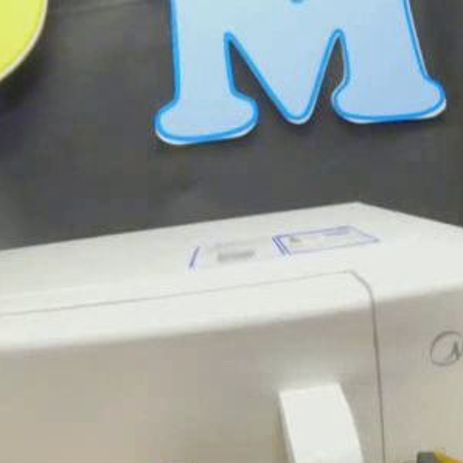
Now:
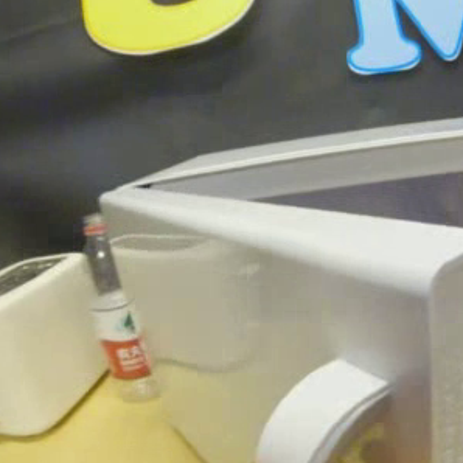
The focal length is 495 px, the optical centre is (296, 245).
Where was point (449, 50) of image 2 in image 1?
[299, 109]
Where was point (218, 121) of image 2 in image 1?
out of view
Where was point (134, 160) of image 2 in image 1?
out of view
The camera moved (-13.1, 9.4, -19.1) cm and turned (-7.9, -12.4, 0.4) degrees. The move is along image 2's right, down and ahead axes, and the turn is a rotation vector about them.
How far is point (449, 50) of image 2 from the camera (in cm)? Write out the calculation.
In image 1: (299, 109)
Lens distortion: too large to triangulate
Depth ~ 69.7 cm
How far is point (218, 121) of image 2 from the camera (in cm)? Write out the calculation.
In image 1: out of view, so can't triangulate
Depth ~ 72.4 cm
